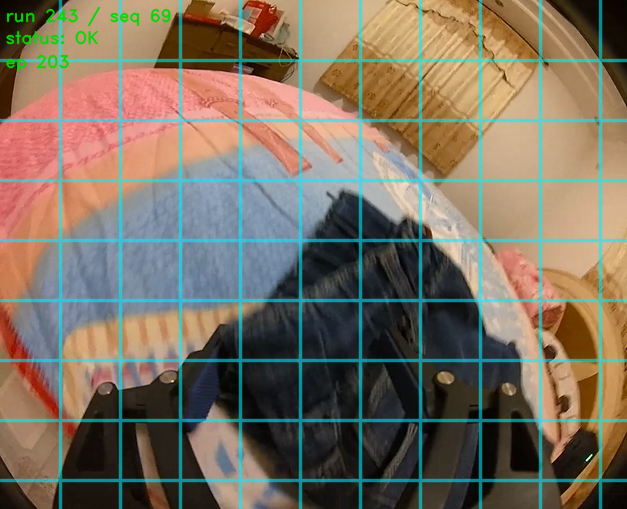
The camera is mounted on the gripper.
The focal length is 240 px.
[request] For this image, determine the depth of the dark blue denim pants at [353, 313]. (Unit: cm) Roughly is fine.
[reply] From the lens, the dark blue denim pants at [353, 313] is about 12 cm away.
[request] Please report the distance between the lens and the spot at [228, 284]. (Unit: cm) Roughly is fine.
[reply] The z-distance from the camera to the spot at [228, 284] is 13 cm.
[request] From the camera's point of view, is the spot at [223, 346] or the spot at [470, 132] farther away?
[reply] Given the spot at [470, 132] and the spot at [223, 346], the farther one from the lens is the spot at [470, 132].
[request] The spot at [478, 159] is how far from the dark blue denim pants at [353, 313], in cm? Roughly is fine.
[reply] The estimated distance from the spot at [478, 159] to the dark blue denim pants at [353, 313] is 239 cm.
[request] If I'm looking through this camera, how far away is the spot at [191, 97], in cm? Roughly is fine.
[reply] The camera sees the spot at [191, 97] at a depth of 19 cm.
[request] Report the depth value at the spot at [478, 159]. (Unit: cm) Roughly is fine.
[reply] In camera coordinates, the spot at [478, 159] has a depth of 162 cm.
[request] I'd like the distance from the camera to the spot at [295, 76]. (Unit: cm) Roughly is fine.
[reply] Measured from the camera, the spot at [295, 76] is 181 cm away.
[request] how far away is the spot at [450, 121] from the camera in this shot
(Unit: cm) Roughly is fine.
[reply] Measured from the camera, the spot at [450, 121] is 153 cm away.
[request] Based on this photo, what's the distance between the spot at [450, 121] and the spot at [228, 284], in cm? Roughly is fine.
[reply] Straight-line distance, the spot at [450, 121] to the spot at [228, 284]: 231 cm.
